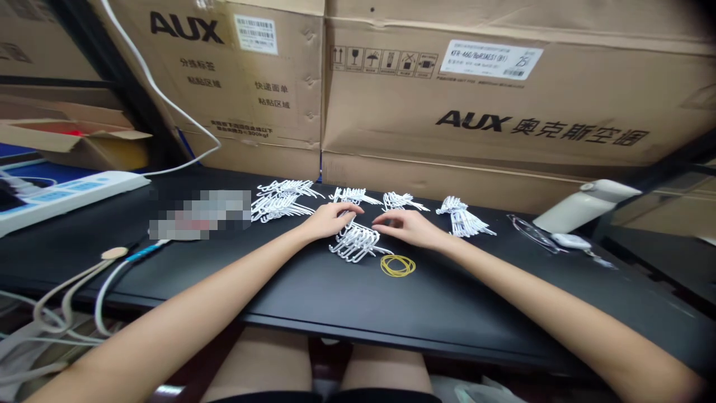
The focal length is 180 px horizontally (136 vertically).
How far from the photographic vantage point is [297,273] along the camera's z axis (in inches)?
9.93

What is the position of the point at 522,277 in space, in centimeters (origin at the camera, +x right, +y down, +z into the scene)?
(20.6, 12.5, 21.9)

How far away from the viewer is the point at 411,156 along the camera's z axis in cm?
43.1

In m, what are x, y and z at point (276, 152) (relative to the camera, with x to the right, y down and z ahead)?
(-0.209, -0.172, 0.457)

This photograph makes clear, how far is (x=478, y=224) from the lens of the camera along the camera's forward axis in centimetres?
36.9

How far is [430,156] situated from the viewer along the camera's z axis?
427 millimetres

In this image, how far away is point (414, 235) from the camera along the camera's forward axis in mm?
276

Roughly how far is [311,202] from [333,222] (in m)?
0.161

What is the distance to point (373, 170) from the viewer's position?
470 mm

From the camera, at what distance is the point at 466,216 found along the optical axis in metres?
0.372

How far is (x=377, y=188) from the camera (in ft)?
1.666

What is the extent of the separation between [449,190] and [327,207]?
366 millimetres

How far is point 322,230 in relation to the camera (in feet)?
0.884

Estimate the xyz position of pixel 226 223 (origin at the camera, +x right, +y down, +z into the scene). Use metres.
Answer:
(-0.262, 0.057, 0.352)
